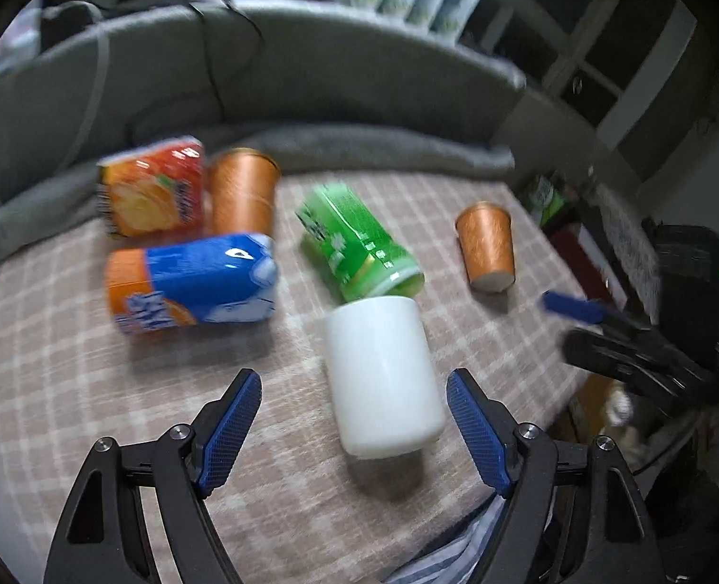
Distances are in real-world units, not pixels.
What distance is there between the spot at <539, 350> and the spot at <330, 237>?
281mm
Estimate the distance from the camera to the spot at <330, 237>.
238mm
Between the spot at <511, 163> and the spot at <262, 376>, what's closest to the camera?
the spot at <262, 376>
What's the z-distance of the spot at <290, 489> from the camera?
169mm
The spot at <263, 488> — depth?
163mm
